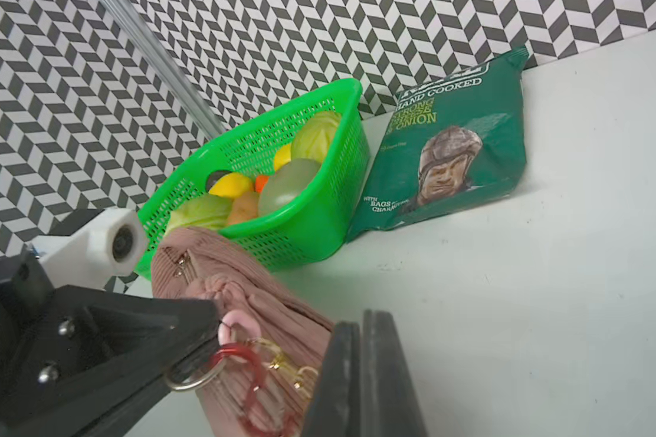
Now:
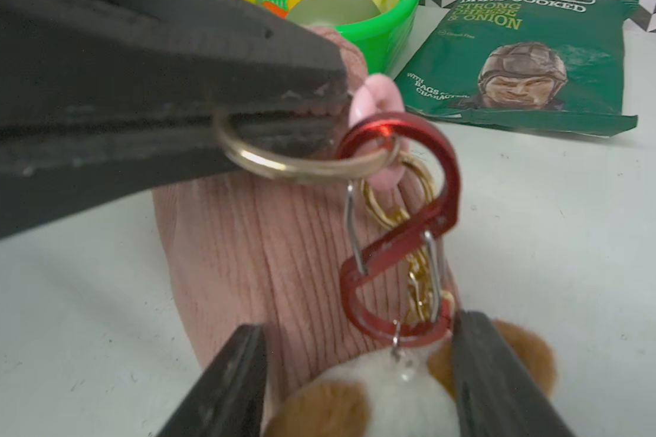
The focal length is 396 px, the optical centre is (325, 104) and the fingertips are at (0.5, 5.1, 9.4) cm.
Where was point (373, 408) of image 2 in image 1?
out of view
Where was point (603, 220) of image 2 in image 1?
[515, 271]
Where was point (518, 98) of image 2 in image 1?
[442, 186]
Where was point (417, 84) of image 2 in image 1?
[373, 203]
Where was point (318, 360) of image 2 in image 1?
out of view
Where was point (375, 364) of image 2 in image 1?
out of view
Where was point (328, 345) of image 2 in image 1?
out of view
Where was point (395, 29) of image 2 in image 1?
[333, 177]
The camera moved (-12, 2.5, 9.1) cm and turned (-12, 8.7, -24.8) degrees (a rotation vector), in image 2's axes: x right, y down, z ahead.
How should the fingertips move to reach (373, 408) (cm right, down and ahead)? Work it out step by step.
Same point in image 1: out of view, so can't triangulate
Depth ≈ 8.5 cm
Right of the camera ≈ 1.0 cm
Down from the camera ≈ 6.1 cm
Offset = (right, down, depth) - fingertips = (1.0, 6.1, 8.5) - (0.5, 5.1, 9.4) = (0.5, 1.0, -0.9) cm
Would closing now pinch that exact spot? yes
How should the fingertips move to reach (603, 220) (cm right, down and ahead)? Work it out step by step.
Same point in image 1: (515, 271)
Lens distortion: small
With the camera's turn undone = (515, 271) rotated by (12, -8.7, 24.8) degrees = (377, 221)
Disparity in x = 377 - 603 = -226 px
Pixels from centre = 377 - 325 = 52 px
Depth = (focal length * move right - pixels from centre * move ahead) / disparity = (396 * (-12) - 52 * 9.1) / (-226) = (-4752 - 473.2) / (-226) = -5225.2 / (-226) = 23.1 cm
Right of the camera ≈ 16.1 cm
Down from the camera ≈ 6.3 cm
Offset = (right, down, depth) - fingertips = (16.1, 6.3, 23.1) - (0.5, 5.1, 9.4) = (15.6, 1.2, 13.7) cm
Would closing now pinch that exact spot? no
